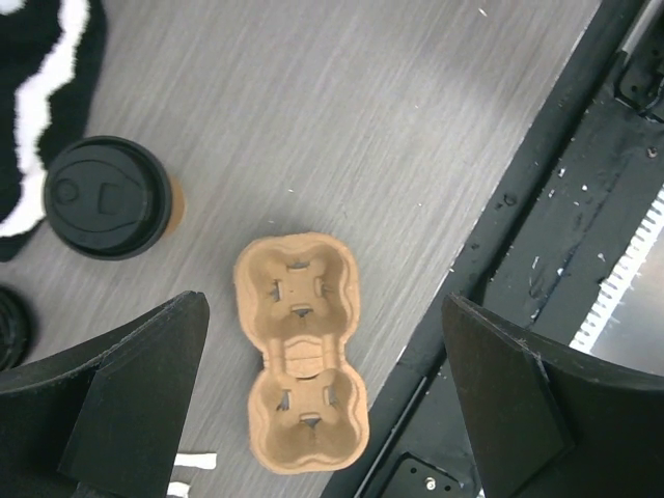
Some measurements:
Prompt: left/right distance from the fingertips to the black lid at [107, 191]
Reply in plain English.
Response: Just about 0.151 m to the left.

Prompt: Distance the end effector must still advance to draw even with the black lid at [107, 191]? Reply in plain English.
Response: About 0.130 m along the axis.

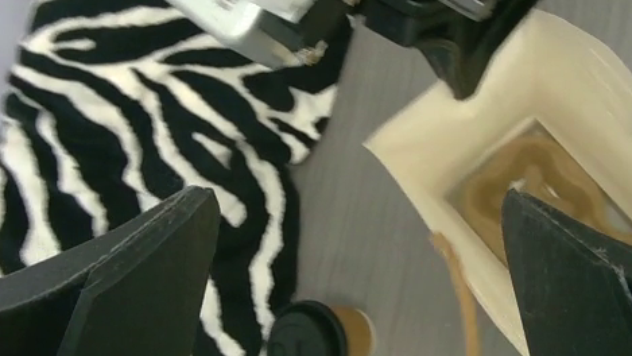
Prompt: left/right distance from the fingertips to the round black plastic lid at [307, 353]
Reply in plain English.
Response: Just about 0.053 m to the left.

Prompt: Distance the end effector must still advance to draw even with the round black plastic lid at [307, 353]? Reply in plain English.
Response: About 0.073 m along the axis.

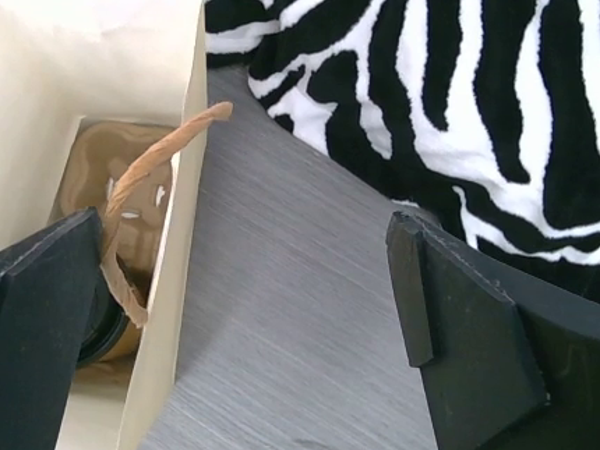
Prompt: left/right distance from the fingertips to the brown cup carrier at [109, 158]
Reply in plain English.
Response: Just about 0.124 m to the left.

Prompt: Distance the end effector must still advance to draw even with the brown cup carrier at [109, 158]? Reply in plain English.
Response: About 0.221 m along the axis.

